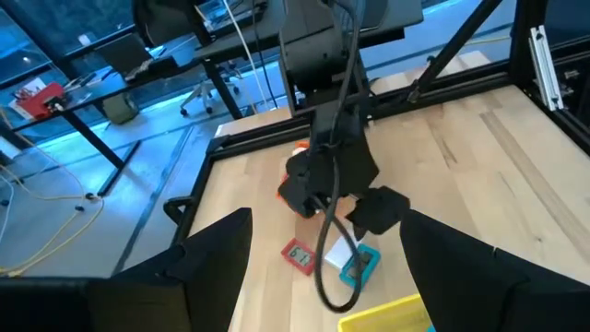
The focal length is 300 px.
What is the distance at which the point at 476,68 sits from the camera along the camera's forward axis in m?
0.67

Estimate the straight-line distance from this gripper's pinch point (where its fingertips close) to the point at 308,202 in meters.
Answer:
0.24

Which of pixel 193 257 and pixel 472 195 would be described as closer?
pixel 193 257

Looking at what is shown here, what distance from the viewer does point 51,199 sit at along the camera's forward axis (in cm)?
297.4

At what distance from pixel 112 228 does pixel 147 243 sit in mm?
503

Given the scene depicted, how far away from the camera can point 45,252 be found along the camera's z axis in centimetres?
233.4

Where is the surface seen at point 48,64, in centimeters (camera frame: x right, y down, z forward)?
(-296.7, -124.7, 350.9)

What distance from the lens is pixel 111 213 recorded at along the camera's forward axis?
2431 millimetres

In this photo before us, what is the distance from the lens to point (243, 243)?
0.09m

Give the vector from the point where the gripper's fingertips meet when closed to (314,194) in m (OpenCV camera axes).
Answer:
(0.009, 0.009, 0.221)

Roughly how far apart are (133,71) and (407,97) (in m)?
1.98

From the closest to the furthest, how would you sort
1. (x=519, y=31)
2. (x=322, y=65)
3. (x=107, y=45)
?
(x=322, y=65)
(x=519, y=31)
(x=107, y=45)

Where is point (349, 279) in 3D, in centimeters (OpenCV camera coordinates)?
(7.5, 16.0, 43.0)

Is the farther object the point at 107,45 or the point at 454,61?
the point at 107,45

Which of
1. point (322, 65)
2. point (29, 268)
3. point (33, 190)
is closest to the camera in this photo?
point (322, 65)

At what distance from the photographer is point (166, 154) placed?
2854 millimetres

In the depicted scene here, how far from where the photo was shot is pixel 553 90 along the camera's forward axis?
1.757 feet

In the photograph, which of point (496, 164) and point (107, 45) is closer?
point (496, 164)

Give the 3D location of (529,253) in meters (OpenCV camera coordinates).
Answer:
(0.300, 0.109, 0.382)

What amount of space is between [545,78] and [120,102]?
426.6 centimetres

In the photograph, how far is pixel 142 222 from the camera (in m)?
2.19

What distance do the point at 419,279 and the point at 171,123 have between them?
3590mm

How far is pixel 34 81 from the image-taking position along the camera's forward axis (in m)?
2.25

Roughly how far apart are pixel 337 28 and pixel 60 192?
3.67 meters

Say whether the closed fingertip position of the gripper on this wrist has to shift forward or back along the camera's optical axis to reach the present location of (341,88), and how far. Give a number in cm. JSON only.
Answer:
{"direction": "forward", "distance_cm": 18.8}

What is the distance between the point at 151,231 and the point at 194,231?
1.69m

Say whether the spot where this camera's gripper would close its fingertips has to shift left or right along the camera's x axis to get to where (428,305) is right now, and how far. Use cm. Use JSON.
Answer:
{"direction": "right", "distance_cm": 2.9}
